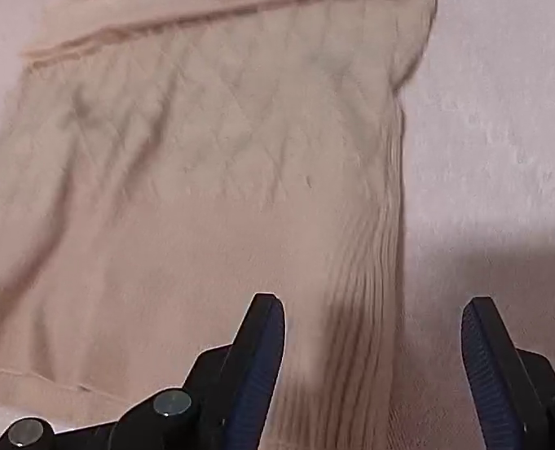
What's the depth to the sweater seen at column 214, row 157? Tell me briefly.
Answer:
Roughly 25.7 centimeters from the viewpoint.
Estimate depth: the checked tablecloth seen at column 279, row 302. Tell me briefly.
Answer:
I don't see a checked tablecloth.
